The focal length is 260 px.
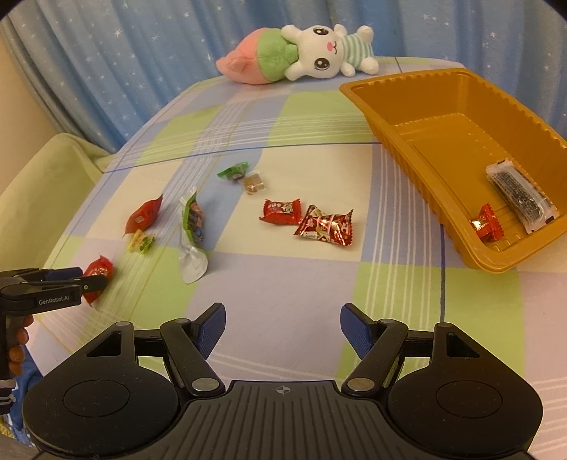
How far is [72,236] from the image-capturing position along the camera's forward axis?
15.53 inches

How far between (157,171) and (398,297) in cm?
41.4

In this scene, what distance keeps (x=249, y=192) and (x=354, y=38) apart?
408mm

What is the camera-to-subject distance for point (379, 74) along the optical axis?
427 mm

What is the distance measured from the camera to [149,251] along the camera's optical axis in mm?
298

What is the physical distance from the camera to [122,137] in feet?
3.531

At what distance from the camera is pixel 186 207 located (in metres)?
0.282

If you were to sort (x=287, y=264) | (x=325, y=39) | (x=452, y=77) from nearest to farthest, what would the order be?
(x=287, y=264)
(x=452, y=77)
(x=325, y=39)

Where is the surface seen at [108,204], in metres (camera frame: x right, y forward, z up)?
(-0.317, 0.408, 0.074)

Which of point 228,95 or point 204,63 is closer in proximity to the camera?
point 228,95

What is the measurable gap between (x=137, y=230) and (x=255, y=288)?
0.198 meters

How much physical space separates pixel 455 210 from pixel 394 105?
0.215m

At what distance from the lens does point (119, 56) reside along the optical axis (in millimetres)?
664

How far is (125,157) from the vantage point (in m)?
0.506

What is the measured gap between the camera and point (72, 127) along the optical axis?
3.253ft

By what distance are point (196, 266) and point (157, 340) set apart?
178mm

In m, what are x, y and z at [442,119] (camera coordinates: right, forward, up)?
(0.224, 0.291, 0.175)

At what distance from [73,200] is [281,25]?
1220 millimetres

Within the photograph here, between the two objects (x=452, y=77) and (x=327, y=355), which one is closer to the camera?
(x=327, y=355)

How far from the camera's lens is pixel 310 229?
241 mm

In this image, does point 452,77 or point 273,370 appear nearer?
point 273,370

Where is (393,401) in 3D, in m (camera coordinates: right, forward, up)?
(0.025, 0.049, -0.035)

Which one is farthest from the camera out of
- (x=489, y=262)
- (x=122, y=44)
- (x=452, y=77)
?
(x=122, y=44)
